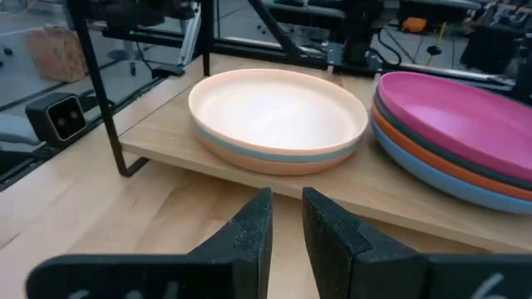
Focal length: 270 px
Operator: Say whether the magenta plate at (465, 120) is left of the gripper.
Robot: No.
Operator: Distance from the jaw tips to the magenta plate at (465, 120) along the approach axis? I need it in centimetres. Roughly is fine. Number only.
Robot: 19
